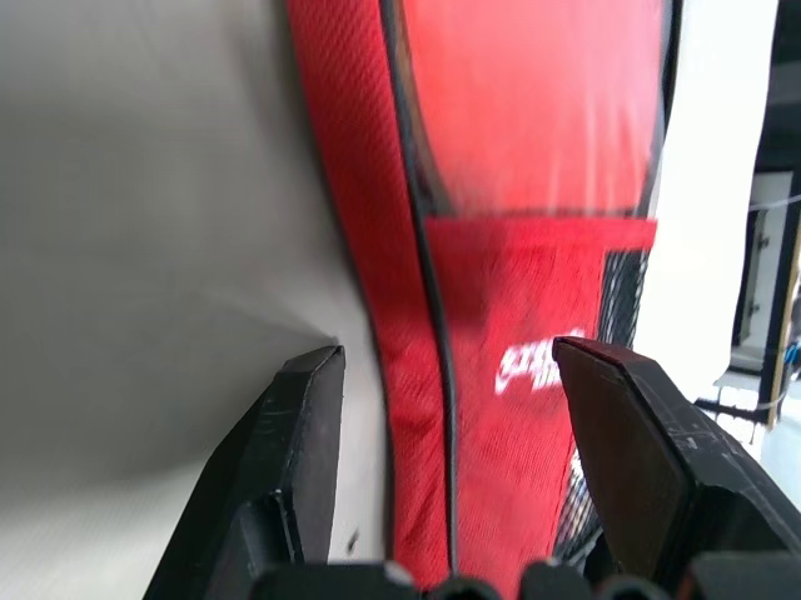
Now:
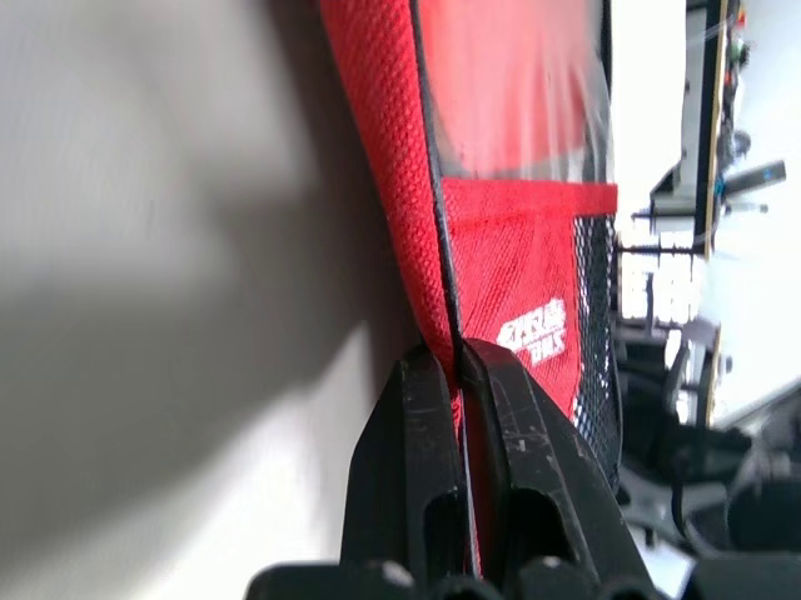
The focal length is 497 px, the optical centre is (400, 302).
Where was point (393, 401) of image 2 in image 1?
on the gripper
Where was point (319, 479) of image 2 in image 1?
out of view
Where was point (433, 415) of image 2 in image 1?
on the gripper
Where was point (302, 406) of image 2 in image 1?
out of view
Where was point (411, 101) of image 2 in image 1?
moved
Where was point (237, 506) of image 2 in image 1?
out of view
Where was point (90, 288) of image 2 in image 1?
out of view
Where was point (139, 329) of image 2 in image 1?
out of view
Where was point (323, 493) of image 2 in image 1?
out of view
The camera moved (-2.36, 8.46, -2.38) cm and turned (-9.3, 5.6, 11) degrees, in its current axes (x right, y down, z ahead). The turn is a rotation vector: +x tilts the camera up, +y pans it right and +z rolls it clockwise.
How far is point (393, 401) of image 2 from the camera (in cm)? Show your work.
Same point in image 1: it moves with the camera, so can't triangulate
Depth by eye ≈ 7.5 cm
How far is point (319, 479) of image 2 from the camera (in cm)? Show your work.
Same point in image 1: out of view, so can't triangulate
Depth by eye ≈ 12.3 cm
